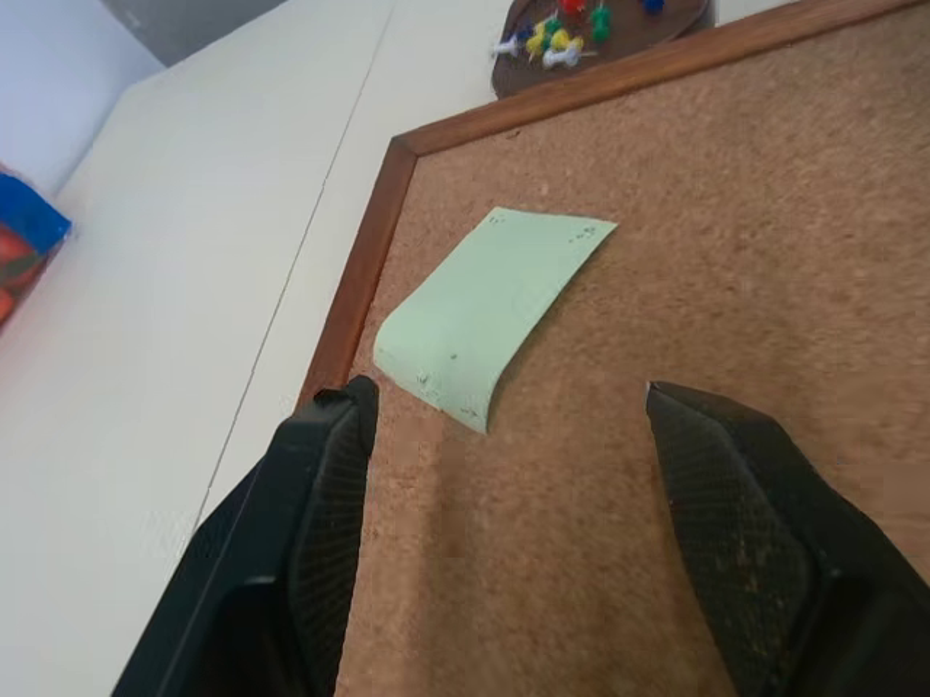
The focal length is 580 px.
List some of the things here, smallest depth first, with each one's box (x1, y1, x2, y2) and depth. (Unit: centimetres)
cork board: [339, 4, 930, 697], 13.8 cm
light green paper: [373, 208, 616, 433], 17.1 cm
colorful push pin: [542, 38, 584, 70], 21.8 cm
colorful push pin: [549, 29, 571, 51], 22.4 cm
colorful push pin: [493, 33, 519, 57], 24.2 cm
blue and red package: [0, 173, 71, 324], 44.1 cm

